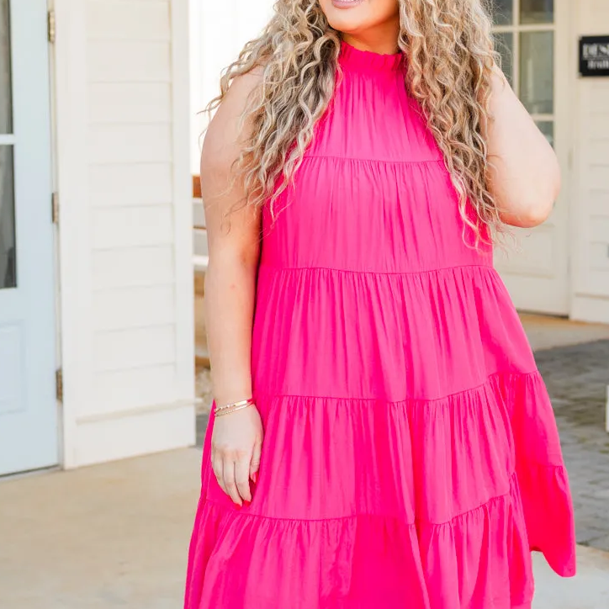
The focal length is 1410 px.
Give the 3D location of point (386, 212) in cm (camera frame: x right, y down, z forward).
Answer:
(12, -14, 212)

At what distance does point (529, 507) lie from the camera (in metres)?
2.35

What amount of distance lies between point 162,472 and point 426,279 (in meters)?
3.17

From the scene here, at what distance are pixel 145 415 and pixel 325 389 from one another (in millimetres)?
3375

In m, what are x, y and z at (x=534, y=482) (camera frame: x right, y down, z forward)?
(0.38, 0.30, 2.33)

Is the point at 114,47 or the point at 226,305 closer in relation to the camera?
the point at 226,305

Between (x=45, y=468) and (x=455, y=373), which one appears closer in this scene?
(x=455, y=373)

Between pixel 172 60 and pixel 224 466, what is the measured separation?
3469 mm

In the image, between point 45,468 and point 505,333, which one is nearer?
point 505,333

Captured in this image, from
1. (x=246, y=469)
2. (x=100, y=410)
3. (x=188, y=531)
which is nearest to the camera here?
(x=246, y=469)

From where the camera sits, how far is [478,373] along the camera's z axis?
2209 millimetres

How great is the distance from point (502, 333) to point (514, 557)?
36cm

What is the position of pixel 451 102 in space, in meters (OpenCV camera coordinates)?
(0.22, -0.31, 2.15)

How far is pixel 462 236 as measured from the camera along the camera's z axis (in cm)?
219

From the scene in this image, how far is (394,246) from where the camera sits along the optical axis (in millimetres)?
2125

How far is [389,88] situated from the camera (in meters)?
2.19

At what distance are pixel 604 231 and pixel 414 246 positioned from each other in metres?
6.57

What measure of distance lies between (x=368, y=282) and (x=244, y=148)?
271mm

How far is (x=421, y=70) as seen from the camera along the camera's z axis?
2.13 m

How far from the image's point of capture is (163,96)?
5.36 meters

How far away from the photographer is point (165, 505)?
4763 millimetres

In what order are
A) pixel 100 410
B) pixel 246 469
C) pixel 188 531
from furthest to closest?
1. pixel 100 410
2. pixel 188 531
3. pixel 246 469

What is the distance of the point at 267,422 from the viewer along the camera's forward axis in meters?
2.14
